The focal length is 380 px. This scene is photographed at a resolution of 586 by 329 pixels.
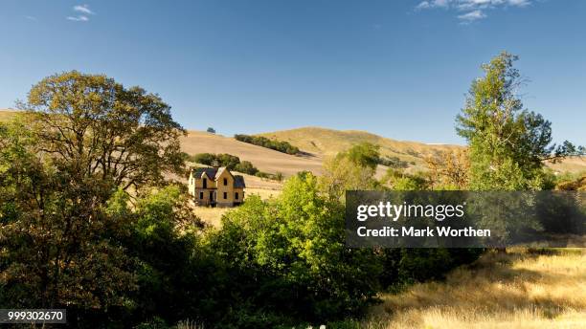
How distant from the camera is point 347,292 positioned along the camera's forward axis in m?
19.9

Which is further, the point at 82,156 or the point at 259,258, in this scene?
the point at 259,258

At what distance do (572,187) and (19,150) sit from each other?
43.8 m

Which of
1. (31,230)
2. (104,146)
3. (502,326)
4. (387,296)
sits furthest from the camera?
(104,146)

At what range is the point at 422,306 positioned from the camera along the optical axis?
22.3 meters

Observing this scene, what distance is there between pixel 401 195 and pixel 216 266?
14.3 metres

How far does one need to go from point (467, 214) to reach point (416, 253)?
5.28 m

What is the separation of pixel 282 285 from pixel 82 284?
1031 cm

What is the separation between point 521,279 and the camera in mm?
25000

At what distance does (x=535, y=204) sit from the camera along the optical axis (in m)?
26.9

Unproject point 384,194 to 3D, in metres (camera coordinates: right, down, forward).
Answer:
(6.31, 2.08, 26.56)

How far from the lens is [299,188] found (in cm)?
2066

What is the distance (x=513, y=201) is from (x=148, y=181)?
2706cm

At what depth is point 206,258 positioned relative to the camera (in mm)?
19406

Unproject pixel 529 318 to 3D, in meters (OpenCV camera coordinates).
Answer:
(8.62, 5.65, 14.06)

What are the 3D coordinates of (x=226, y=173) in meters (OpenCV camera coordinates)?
(-11.41, 1.56, 66.00)

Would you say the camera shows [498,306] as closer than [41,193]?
No

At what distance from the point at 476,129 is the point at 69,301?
1063 inches

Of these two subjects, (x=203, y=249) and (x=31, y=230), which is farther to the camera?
(x=203, y=249)

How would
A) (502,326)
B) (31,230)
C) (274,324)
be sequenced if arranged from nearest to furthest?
(31,230)
(502,326)
(274,324)

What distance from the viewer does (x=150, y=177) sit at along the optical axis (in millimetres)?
31047

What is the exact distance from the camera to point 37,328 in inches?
446

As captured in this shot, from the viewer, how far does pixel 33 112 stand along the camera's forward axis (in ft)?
93.7
